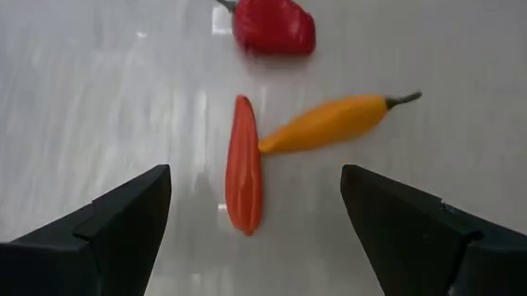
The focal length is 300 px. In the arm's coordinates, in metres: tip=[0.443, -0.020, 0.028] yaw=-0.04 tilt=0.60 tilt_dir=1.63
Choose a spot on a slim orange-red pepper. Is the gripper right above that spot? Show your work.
Slim orange-red pepper: pixel (244, 167)
Spot straight below the gripper: (258, 186)
Error right in the picture ≈ -0.005 m
Error up in the picture ≈ 0.008 m
Picture right, in the arm's axes = (cos(yaw), sin(yaw)) = (cos(-0.04), sin(-0.04)) = (0.999, -0.040)
Picture up, in the arm's axes = (-sin(yaw), cos(yaw)) = (0.040, 0.999)
Move = error right × picture right + error up × picture up = -0.005 × (0.999, -0.040) + 0.008 × (0.040, 0.999) = (-0.005, 0.008) m
Goal = tip + move = (0.443, -0.020) + (-0.005, 0.008) = (0.438, -0.012) m
Distance to move = √((-0.005)² + 0.008²) = 0.009 m
Lined up (within 0.02 m)? 0.009 < 0.02, so yes
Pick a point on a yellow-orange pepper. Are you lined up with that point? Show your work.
Yellow-orange pepper: pixel (331, 125)
Spot straight below the gripper: (258, 186)
Error right in the picture ≈ 0.030 m
Error up in the picture ≈ 0.024 m
Picture right, in the arm's axes = (cos(yaw), sin(yaw)) = (cos(-0.04), sin(-0.04)) = (0.999, -0.040)
Picture up, in the arm's axes = (-sin(yaw), cos(yaw)) = (0.040, 0.999)
Move = error right × picture right + error up × picture up = 0.030 × (0.999, -0.040) + 0.024 × (0.040, 0.999) = (0.031, 0.023) m
Goal = tip + move = (0.443, -0.020) + (0.031, 0.023) = (0.474, 0.003) m
Distance to move = √(0.031² + 0.023²) = 0.039 m
Lined up (within 0.02 m)? 0.039 ≥ 0.02, so no
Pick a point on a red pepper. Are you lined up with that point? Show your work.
Red pepper: pixel (275, 21)
Spot straight below the gripper: (258, 186)
Error right in the picture ≈ 0.008 m
Error up in the picture ≈ 0.065 m
Picture right, in the arm's axes = (cos(yaw), sin(yaw)) = (cos(-0.04), sin(-0.04)) = (0.999, -0.040)
Picture up, in the arm's axes = (-sin(yaw), cos(yaw)) = (0.040, 0.999)
Move = error right × picture right + error up × picture up = 0.008 × (0.999, -0.040) + 0.065 × (0.040, 0.999) = (0.011, 0.065) m
Goal = tip + move = (0.443, -0.020) + (0.011, 0.065) = (0.454, 0.045) m
Distance to move = √(0.011² + 0.065²) = 0.066 m
Lined up (within 0.02 m)? 0.066 ≥ 0.02, so no
